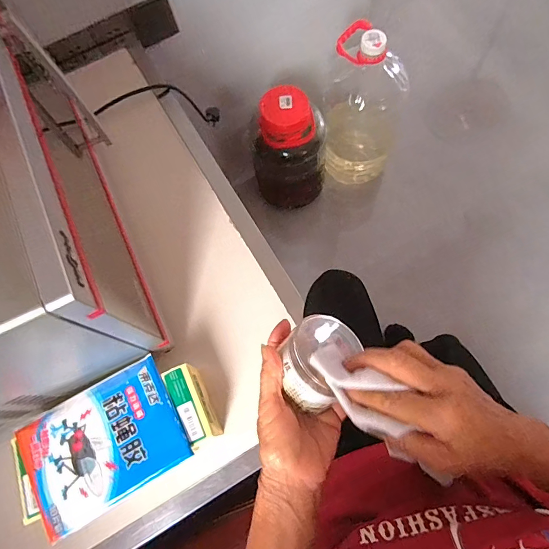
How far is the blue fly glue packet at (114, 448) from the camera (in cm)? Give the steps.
Endpoints: (32, 491), (177, 410)
True span ≈ 21.2 cm
Apparent span = √((177 − 32)² + (491 − 410)²) = 166 px
Focal length ≈ 390 px
Depth = focal length × true span ÷ apparent span = 390 × 21.2 ÷ 166 = 49.8 cm
